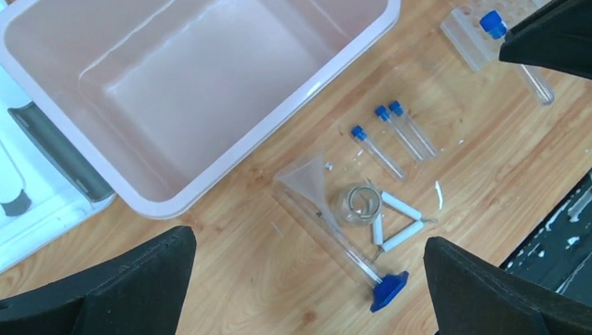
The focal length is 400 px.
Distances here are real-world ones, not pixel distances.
(1) How much is the distance from point x=70, y=122 to point x=584, y=114?
Solution: 57.0 cm
(2) Quick one: depth of point x=103, y=51?
Solution: 43.0 cm
(3) Find the distance between point x=70, y=122 and the camera.
Solution: 31.7 cm
(4) the depth at point x=112, y=254?
Solution: 44.3 cm
(5) What depth does the camera see point x=584, y=114 at?
Solution: 49.6 cm
(6) How far is point x=103, y=51 away from point x=226, y=275?
Solution: 27.2 cm
(7) Tell me: point x=226, y=275 or point x=72, y=281, which is nearer the camera?
Solution: point x=72, y=281
